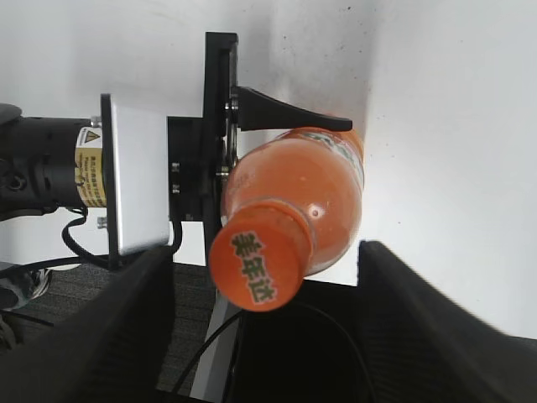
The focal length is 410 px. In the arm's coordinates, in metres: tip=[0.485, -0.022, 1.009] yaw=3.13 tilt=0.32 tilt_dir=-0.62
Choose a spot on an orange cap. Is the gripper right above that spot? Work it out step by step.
Orange cap: pixel (260, 255)
Spot straight below the gripper: (269, 268)
Offset right in the image: about -0.003 m
Offset up in the image: about 0.003 m
Image right, in the arm's axes = (cos(yaw), sin(yaw)) = (cos(3.13), sin(3.13)) = (-1.000, 0.012)
Image up, in the arm's axes = (-sin(yaw), cos(yaw)) = (-0.012, -1.000)
Move = offset right * image right + offset up * image up = -0.003 * (-1.000, 0.012) + 0.003 * (-0.012, -1.000) = (0.003, -0.003) m
Goal = tip + move = (0.485, -0.022) + (0.003, -0.003) = (0.488, -0.025) m
Length of the move = sqrt(0.003^2 + (-0.003)^2) = 0.004 m
Lined up (within 0.02 m)? 0.004 < 0.02, so yes
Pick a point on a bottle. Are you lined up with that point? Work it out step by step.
Bottle: pixel (291, 197)
Spot straight below the gripper: (269, 268)
Offset right in the image: about 0.001 m
Offset up in the image: about 0.013 m
Image right, in the arm's axes = (cos(yaw), sin(yaw)) = (cos(3.13), sin(3.13)) = (-1.000, 0.012)
Image up, in the arm's axes = (-sin(yaw), cos(yaw)) = (-0.012, -1.000)
Move = offset right * image right + offset up * image up = 0.001 * (-1.000, 0.012) + 0.013 * (-0.012, -1.000) = (-0.001, -0.013) m
Goal = tip + move = (0.485, -0.022) + (-0.001, -0.013) = (0.484, -0.035) m
Length of the move = sqrt((-0.001)^2 + (-0.013)^2) = 0.013 m
Lined up (within 0.02 m)? 0.013 < 0.02, so yes
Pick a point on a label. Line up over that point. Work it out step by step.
Label: pixel (88, 151)
Spot straight below the gripper: (269, 268)
Offset right in the image: about -0.136 m
Offset up in the image: about 0.013 m
Image right, in the arm's axes = (cos(yaw), sin(yaw)) = (cos(3.13), sin(3.13)) = (-1.000, 0.012)
Image up, in the arm's axes = (-sin(yaw), cos(yaw)) = (-0.012, -1.000)
Move = offset right * image right + offset up * image up = -0.136 * (-1.000, 0.012) + 0.013 * (-0.012, -1.000) = (0.136, -0.015) m
Goal = tip + move = (0.485, -0.022) + (0.136, -0.015) = (0.621, -0.037) m
Length of the move = sqrt(0.136^2 + (-0.015)^2) = 0.137 m
Lined up before moving (within 0.02 m)? 0.137 >= 0.02, so no
